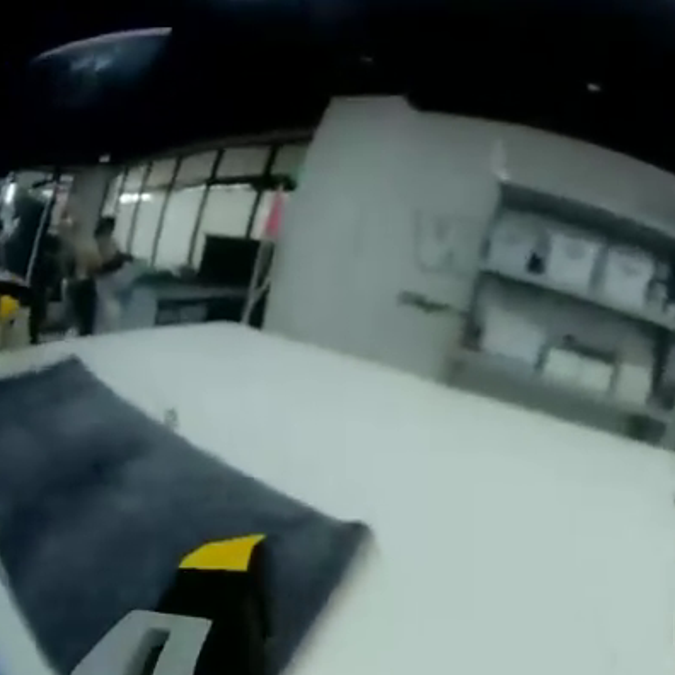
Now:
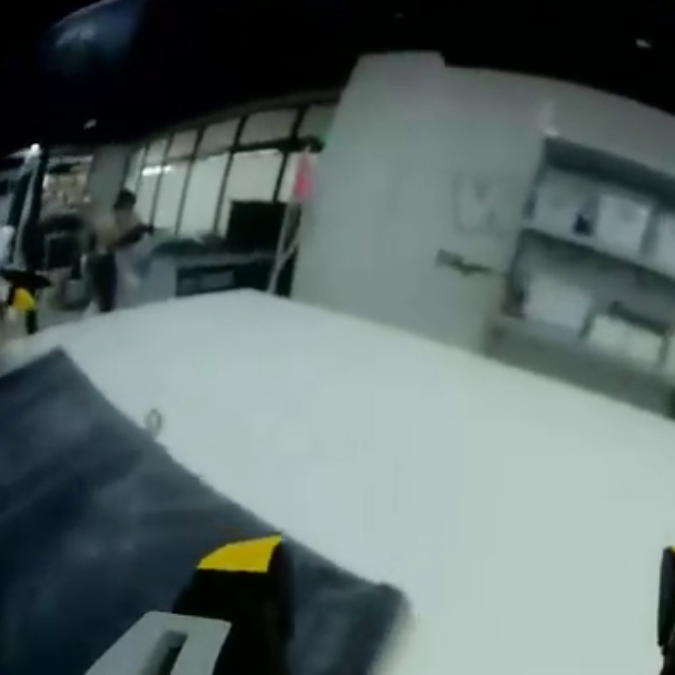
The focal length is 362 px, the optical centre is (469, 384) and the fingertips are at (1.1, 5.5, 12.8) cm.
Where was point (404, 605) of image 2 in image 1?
[369, 535]
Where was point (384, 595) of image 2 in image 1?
[351, 528]
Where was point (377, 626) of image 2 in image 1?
[347, 545]
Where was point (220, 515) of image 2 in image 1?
[233, 483]
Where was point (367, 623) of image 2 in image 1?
[340, 543]
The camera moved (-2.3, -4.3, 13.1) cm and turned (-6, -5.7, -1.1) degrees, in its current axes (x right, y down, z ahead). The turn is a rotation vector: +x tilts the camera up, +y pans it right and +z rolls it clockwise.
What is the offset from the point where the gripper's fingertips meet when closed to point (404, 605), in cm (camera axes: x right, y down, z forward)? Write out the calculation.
Match in image 1: (369, 535)
Lens distortion: too large to triangulate
Estimated depth ≈ 21.5 cm
Right of the camera ≈ -4.5 cm
Down from the camera ≈ 15.5 cm
From the fingertips = (right, down, depth) - fingertips = (-4.5, 15.5, 21.5) - (1.1, 5.5, 12.8) = (-5.6, 10.0, 8.7) cm
Would closing now pinch that exact spot? no
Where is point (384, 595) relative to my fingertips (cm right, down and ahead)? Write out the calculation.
Match in image 1: (351, 528)
Lens distortion: too large to triangulate
Estimated depth ≈ 21.5 cm
Right of the camera ≈ -5.9 cm
Down from the camera ≈ 14.7 cm
From the fingertips = (right, down, depth) - fingertips = (-5.9, 14.7, 21.5) - (1.1, 5.5, 12.8) = (-7.0, 9.2, 8.7) cm
Would closing now pinch that exact spot? no
